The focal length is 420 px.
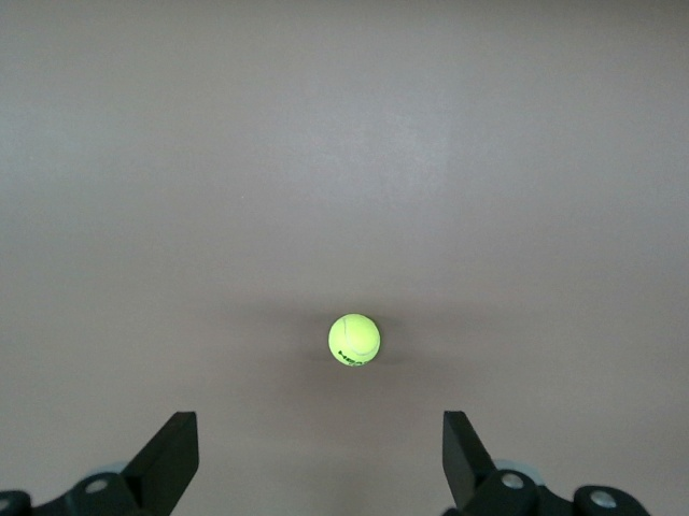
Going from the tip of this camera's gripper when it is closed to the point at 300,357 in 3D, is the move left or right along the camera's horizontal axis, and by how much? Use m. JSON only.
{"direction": "left", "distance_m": 0.055}

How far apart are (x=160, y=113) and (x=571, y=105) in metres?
0.532

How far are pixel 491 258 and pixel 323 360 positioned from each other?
0.874ft

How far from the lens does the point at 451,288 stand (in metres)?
0.556

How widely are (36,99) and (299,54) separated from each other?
0.371m

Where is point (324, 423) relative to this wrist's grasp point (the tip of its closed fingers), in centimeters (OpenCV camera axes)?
(-2.3, 16.7, 43.0)

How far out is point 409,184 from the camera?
1.784 feet

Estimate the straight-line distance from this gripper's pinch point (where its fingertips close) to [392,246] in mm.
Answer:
406

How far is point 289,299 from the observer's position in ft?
1.886

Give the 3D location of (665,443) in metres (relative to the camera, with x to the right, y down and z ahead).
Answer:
(0.430, 0.245, 0.560)

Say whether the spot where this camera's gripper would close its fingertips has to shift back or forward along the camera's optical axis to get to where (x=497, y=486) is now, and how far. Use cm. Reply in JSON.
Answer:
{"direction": "back", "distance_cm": 6.2}

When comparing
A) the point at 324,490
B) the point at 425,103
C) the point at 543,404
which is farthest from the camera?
the point at 324,490

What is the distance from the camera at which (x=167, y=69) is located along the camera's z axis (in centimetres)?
54.9

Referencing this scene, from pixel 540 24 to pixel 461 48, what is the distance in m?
0.099

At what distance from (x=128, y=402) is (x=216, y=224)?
30.1 centimetres

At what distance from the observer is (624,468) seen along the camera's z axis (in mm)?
568

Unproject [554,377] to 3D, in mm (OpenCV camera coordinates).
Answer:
(280, 156, 560)

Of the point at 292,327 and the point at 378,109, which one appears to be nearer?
the point at 378,109

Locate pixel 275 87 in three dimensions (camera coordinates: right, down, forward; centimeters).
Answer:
(-9.5, -22.9, 54.2)

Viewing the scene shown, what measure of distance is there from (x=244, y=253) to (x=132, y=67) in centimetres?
28.9

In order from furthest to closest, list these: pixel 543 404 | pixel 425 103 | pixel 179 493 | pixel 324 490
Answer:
pixel 324 490
pixel 543 404
pixel 425 103
pixel 179 493

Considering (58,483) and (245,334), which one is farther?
(58,483)

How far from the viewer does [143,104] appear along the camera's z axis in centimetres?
55.8

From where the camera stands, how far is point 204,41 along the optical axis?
21.32 inches

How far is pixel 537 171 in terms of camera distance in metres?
0.530

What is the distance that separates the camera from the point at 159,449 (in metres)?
0.123
